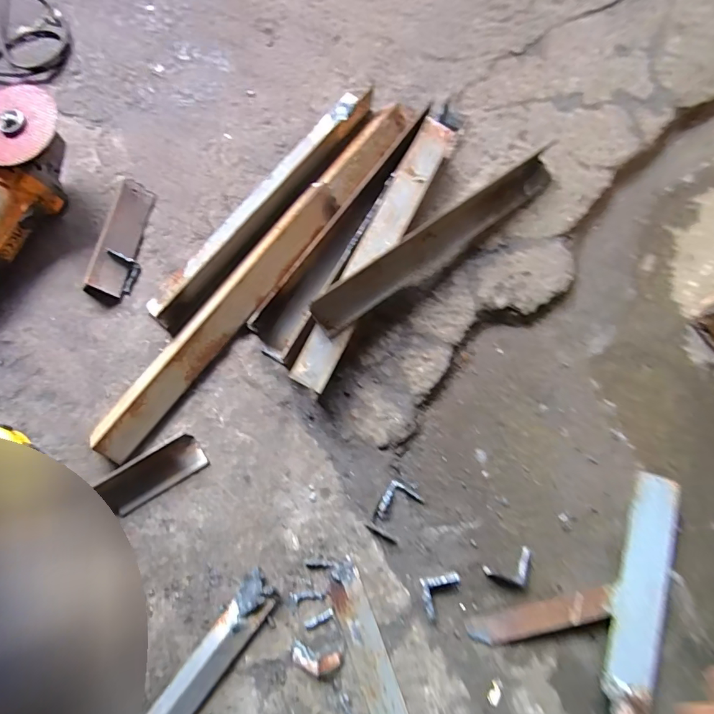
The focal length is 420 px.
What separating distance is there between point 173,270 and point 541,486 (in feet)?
1.647

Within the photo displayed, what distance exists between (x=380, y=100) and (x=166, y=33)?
333 mm

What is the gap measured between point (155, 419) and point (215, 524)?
0.133 meters

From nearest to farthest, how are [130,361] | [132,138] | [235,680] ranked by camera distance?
1. [235,680]
2. [130,361]
3. [132,138]

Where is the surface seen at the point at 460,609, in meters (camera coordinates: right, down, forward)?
(0.107, 0.265, 0.447)

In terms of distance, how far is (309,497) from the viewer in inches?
18.14

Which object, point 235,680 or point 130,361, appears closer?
point 235,680

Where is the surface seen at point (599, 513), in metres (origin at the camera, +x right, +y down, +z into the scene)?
(0.266, 0.173, 0.478)

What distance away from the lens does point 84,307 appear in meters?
0.504

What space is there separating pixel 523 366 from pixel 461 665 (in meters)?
0.329

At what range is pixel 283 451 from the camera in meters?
0.474

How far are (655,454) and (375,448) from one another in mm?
317

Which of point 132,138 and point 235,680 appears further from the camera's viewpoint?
point 132,138

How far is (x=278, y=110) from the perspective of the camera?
0.574 m

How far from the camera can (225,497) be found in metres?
0.458

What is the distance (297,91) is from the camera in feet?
1.919

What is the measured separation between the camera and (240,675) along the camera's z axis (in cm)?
41.7

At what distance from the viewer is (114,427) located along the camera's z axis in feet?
1.452

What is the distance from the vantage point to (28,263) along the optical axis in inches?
20.30

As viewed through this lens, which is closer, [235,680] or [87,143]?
[235,680]

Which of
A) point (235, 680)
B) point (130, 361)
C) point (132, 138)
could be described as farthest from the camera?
point (132, 138)

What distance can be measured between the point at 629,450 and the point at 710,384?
0.429 ft

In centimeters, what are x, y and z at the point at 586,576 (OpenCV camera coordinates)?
(24.3, 23.4, 45.9)
